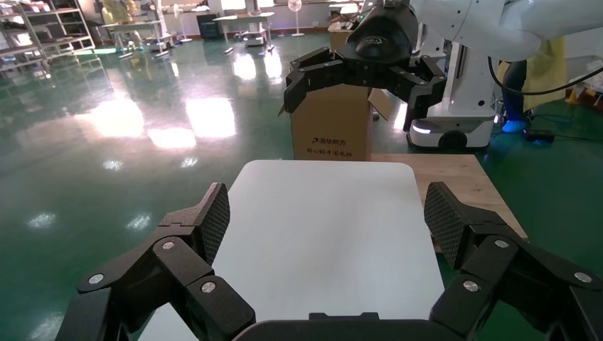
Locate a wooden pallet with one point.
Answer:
(455, 171)

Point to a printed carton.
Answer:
[333,128]

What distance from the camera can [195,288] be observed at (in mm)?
87
